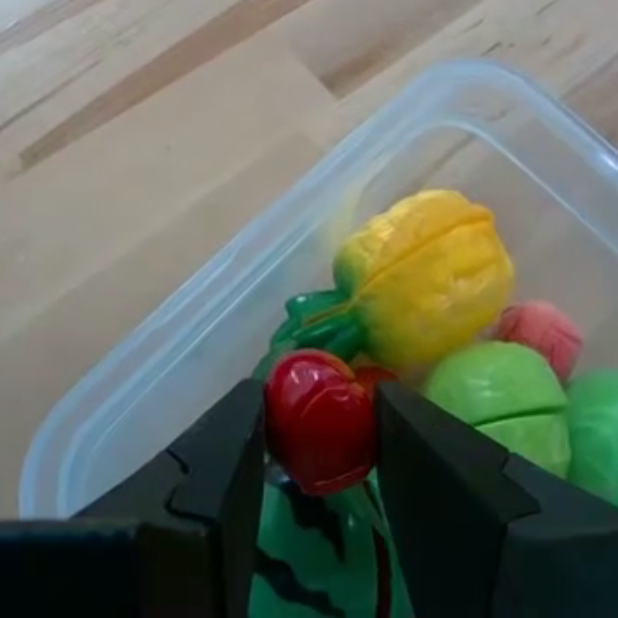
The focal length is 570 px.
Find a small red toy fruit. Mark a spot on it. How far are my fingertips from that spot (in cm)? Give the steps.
Where the fingertips would meet: pixel (329, 410), depth ≈ 11.0 cm
Small red toy fruit: pixel (318, 419), depth ≈ 9.7 cm
Ahead = object depth - fingertip depth = 9.7 - 11.0 = -1.3 cm
Right of the fingertips ≈ -0.3 cm
Down from the fingertips ≈ -0.1 cm
Distance = sqrt(ahead^2 + right^2 + down^2) = sqrt((-1.3)^2 + (-0.3)^2 + (-0.1)^2) = 1.3 cm
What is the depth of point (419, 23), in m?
0.247
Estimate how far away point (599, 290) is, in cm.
22.6
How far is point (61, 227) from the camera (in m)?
0.188
